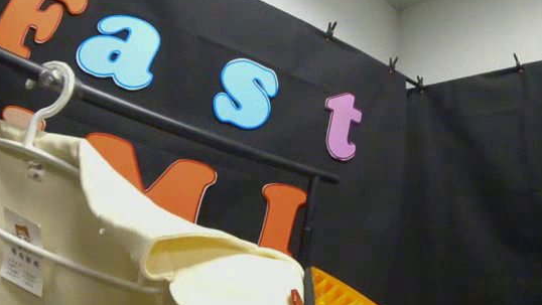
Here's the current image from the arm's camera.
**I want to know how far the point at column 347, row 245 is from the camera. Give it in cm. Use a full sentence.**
From the viewpoint of this photo, the point at column 347, row 245 is 110.9cm away.

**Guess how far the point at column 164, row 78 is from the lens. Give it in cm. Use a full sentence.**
Measured from the camera, the point at column 164, row 78 is 87.3cm away.

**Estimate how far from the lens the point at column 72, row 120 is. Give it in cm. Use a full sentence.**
Seen from the camera, the point at column 72, row 120 lies at a depth of 71.4cm.

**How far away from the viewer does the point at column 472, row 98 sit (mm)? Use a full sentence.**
Measured from the camera, the point at column 472, row 98 is 1207mm away.

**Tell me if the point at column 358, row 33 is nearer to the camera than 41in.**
no

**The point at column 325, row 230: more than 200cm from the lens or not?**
no

